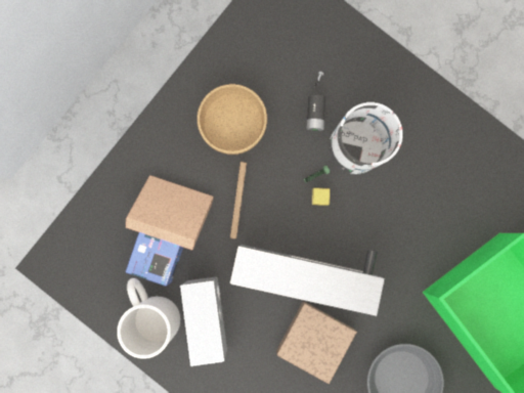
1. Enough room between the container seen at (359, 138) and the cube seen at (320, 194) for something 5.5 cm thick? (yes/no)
no
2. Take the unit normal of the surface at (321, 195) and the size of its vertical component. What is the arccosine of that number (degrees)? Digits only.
0
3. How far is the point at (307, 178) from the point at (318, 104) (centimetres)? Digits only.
11.2
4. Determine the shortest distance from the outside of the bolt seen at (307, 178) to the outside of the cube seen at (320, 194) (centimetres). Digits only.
1.3
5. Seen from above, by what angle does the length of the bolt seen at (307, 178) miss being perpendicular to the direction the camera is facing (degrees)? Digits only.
27
